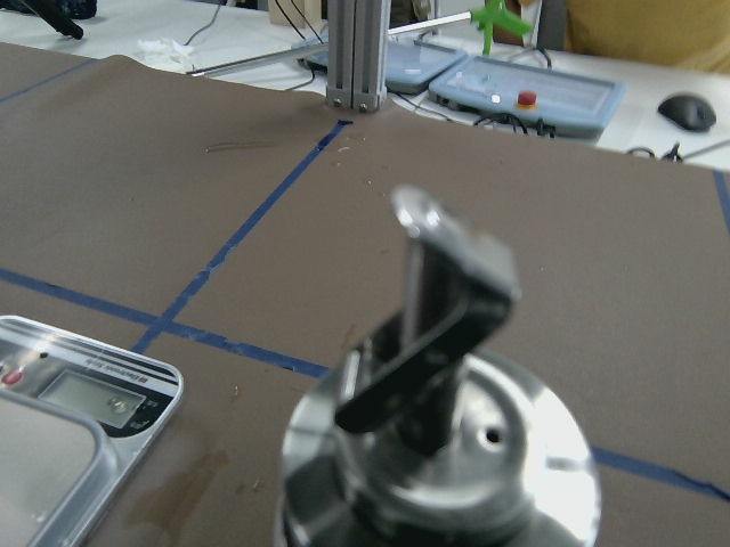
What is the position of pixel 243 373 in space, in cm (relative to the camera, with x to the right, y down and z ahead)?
(-7.7, 6.4, 33.1)

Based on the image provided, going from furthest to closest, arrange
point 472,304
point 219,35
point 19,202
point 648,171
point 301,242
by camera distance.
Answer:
point 219,35 > point 648,171 > point 19,202 > point 301,242 > point 472,304

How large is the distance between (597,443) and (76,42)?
1242 mm

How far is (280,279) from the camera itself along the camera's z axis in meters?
0.399

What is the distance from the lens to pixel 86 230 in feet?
1.440

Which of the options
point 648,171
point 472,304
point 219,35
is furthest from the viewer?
point 219,35

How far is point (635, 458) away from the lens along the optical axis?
0.963 feet

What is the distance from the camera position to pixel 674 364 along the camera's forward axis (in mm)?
348

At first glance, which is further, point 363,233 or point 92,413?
point 363,233

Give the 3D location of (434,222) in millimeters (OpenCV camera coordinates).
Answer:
(18, -13, 144)

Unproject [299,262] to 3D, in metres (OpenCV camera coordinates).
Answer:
(-0.053, -0.007, 0.416)

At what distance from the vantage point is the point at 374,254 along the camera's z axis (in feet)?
1.403

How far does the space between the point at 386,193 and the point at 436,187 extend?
5.0 centimetres

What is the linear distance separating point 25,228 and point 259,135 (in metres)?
0.248

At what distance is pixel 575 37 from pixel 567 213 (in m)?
0.942

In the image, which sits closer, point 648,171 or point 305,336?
point 305,336

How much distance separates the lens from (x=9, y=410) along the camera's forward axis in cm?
26.5

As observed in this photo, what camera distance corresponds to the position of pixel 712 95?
1004 millimetres

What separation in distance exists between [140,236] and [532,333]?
0.317 metres

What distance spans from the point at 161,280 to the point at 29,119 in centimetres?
35.5

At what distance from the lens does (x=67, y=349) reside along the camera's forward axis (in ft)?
1.031

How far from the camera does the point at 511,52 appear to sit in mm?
1126

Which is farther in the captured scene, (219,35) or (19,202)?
(219,35)
